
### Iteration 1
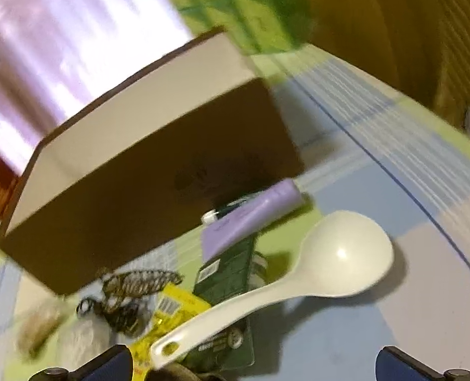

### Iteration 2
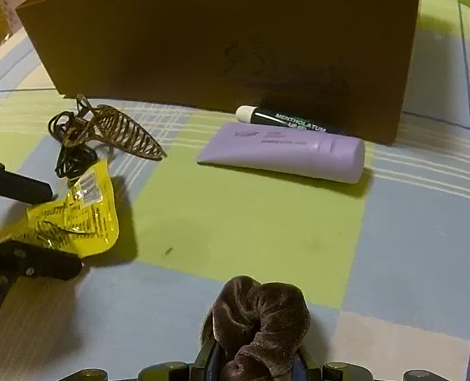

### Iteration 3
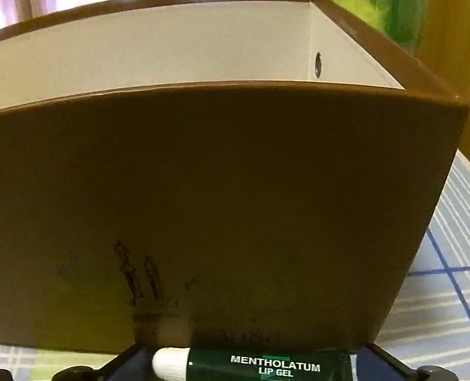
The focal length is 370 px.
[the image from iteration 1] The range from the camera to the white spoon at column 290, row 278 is 26.3 cm.
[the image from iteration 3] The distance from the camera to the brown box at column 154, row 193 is 9.7 cm.
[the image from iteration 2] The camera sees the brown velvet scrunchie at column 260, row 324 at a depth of 13.0 cm.
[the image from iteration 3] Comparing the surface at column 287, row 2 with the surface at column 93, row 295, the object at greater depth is the surface at column 287, row 2.
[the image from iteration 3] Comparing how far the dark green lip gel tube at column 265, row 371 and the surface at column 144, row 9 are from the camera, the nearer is the dark green lip gel tube at column 265, row 371.
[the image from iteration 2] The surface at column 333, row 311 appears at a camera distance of 17.9 cm.
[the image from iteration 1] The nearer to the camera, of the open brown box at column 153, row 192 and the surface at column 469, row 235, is the surface at column 469, row 235.
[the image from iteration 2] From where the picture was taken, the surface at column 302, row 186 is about 23.6 cm away.
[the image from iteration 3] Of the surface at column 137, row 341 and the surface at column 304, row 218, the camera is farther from the surface at column 137, row 341.
